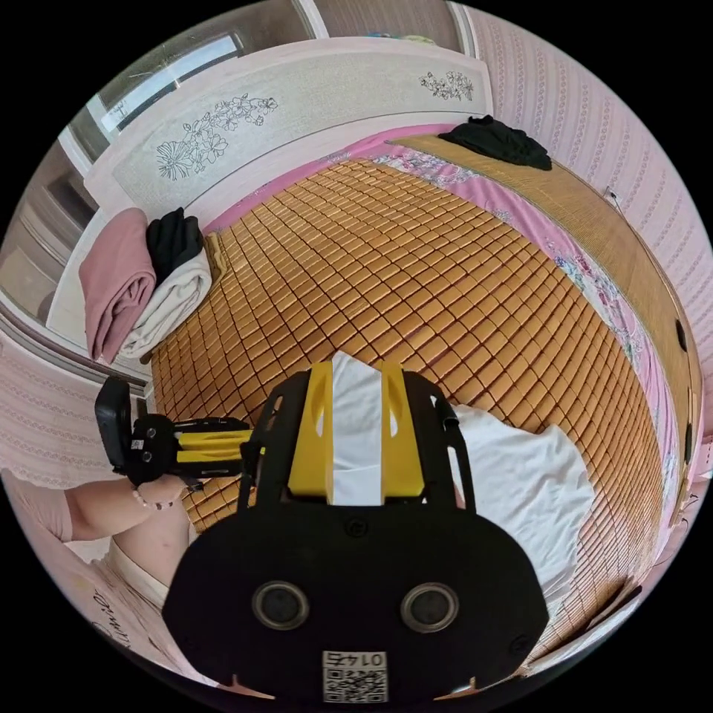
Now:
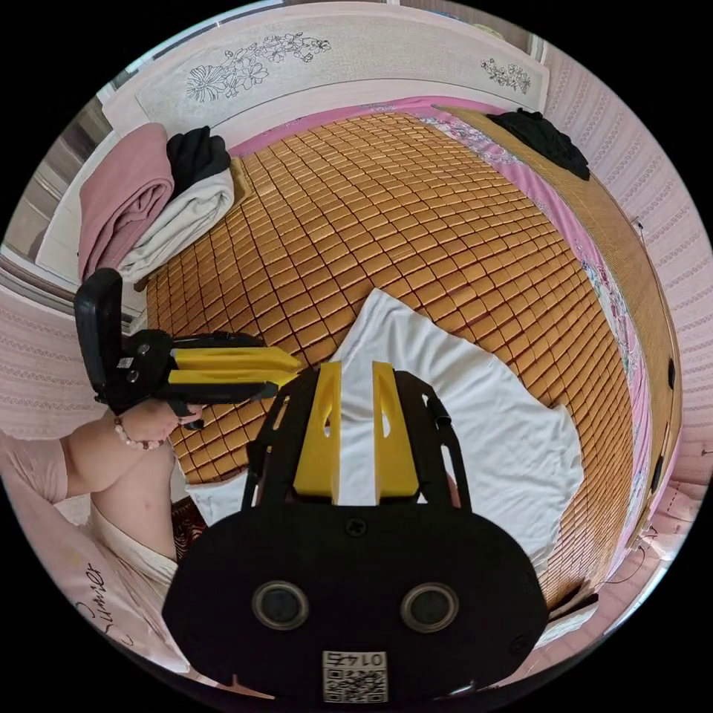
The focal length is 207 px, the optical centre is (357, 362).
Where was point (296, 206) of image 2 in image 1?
[265, 279]
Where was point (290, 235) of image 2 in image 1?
[260, 308]
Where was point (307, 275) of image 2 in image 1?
[276, 344]
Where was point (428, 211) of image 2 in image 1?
[380, 258]
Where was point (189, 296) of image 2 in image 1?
[185, 370]
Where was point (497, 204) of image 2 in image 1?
[453, 229]
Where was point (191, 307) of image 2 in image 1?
[188, 379]
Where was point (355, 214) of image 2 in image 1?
[313, 278]
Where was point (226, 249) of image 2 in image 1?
[211, 325]
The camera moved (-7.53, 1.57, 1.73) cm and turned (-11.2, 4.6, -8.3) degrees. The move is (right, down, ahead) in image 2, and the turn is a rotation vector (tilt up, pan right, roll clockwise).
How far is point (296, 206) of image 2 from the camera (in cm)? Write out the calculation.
Same point in image 1: (265, 279)
Lens distortion: too large to triangulate
Depth by eye ≈ 30.6 cm
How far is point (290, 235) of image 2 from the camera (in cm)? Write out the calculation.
Same point in image 1: (260, 308)
Lens distortion: too large to triangulate
Depth by eye ≈ 29.6 cm
